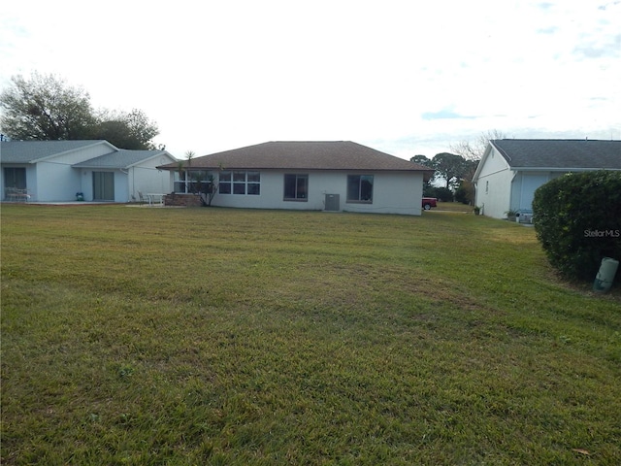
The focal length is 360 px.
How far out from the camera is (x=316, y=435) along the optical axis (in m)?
2.18

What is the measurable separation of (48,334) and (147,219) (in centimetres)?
1008

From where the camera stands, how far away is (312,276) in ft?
17.9

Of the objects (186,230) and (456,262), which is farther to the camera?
(186,230)

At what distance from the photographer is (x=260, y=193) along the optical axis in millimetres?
20781

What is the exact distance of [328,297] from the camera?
4.49 metres

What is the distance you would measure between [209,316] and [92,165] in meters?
25.1

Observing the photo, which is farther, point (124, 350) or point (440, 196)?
point (440, 196)

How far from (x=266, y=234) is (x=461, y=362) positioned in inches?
283

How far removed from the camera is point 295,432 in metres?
2.20

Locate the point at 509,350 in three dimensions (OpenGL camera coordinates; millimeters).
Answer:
(1849, -1093, -3316)

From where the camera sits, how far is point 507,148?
2003 centimetres

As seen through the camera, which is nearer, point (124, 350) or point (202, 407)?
point (202, 407)

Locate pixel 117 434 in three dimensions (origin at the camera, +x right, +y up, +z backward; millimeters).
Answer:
(-1149, -1201, -2135)

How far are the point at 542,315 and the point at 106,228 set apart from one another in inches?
408

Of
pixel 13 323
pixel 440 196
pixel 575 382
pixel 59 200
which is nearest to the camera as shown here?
pixel 575 382

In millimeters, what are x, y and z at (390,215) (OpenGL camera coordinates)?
(4066, 912, -18172)

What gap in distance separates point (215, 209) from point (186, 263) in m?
13.2

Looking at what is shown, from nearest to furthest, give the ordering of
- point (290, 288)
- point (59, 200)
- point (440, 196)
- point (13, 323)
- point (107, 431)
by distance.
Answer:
point (107, 431) → point (13, 323) → point (290, 288) → point (59, 200) → point (440, 196)

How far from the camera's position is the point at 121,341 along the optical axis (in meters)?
3.23

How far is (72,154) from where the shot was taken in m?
24.2

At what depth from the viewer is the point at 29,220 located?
1157 cm

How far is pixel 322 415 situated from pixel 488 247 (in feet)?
25.6
